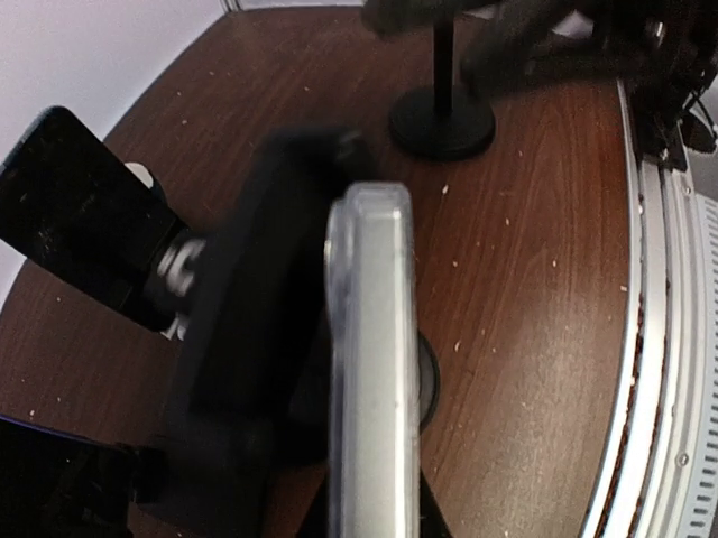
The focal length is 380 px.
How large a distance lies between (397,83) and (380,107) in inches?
1.94

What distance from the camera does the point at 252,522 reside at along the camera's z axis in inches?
9.05

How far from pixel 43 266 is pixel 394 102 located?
37.3 cm

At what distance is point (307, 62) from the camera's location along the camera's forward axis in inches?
17.96

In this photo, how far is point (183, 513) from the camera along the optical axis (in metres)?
0.23

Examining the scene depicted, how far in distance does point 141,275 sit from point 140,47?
1.809 feet

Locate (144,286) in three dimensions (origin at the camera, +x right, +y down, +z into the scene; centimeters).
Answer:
(-13.9, 0.3, 20.5)

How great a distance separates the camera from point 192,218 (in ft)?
1.19

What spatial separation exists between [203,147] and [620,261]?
46.4 cm

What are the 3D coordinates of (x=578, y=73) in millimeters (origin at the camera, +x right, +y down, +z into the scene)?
(57, -57, 82)

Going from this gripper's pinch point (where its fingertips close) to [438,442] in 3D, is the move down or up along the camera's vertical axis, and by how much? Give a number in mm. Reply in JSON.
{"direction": "down", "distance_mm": 61}

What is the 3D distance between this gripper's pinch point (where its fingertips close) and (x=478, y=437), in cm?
18.1

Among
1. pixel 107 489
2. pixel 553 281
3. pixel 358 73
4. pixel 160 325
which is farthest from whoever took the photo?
pixel 358 73

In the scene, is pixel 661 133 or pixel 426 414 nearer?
pixel 426 414

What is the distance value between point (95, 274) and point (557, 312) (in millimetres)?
321

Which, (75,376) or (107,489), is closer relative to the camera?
(107,489)

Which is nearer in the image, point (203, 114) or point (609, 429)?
point (609, 429)

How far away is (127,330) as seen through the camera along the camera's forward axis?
1.039 feet

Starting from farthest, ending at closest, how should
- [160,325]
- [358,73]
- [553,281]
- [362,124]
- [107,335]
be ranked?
1. [358,73]
2. [362,124]
3. [107,335]
4. [553,281]
5. [160,325]

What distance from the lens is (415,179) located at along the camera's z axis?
1.133 ft

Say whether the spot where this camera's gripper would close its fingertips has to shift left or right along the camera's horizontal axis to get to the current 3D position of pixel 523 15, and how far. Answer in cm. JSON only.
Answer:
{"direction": "right", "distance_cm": 3.3}

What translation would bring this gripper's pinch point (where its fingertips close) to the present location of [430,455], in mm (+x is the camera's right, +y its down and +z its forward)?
(42, 70, 152)

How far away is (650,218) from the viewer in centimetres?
29.8

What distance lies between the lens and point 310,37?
489 mm

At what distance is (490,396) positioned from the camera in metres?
0.26

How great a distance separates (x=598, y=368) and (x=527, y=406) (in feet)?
0.22

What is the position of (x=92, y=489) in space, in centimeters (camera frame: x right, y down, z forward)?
(-15.0, 11.4, 14.6)
